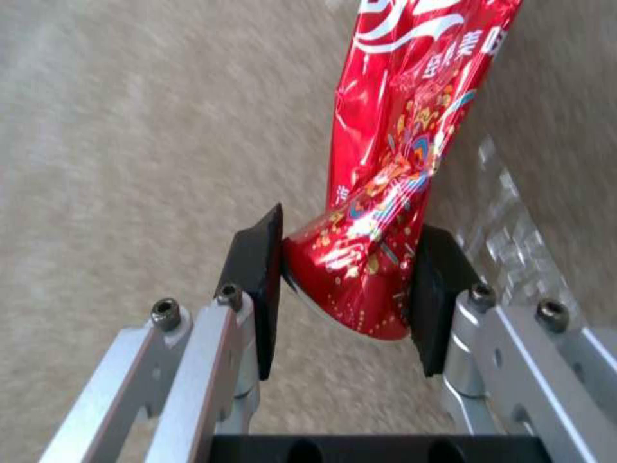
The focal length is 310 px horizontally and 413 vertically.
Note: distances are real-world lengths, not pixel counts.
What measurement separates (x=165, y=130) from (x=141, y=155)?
2.8cm

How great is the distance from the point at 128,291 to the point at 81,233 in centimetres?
7.8

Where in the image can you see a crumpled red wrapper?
[378,193]

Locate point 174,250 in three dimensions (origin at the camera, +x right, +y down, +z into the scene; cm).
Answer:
(-9.5, 1.1, 22.0)

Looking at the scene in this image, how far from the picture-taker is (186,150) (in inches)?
8.96

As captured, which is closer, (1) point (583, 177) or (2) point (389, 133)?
(2) point (389, 133)

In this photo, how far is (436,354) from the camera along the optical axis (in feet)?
0.31

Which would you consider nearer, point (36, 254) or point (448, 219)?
point (448, 219)

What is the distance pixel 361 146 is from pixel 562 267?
3.69 inches

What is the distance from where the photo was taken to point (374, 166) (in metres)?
0.11

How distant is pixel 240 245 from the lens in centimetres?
10.6

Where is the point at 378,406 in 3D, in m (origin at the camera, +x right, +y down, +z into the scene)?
(0.034, 0.064, 0.151)

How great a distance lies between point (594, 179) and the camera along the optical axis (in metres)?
0.13

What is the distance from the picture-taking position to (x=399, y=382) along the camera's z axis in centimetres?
14.8

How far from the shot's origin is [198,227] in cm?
21.3

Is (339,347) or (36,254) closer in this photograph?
(339,347)

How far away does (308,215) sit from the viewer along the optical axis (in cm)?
17.9

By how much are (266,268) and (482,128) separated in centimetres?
11.7
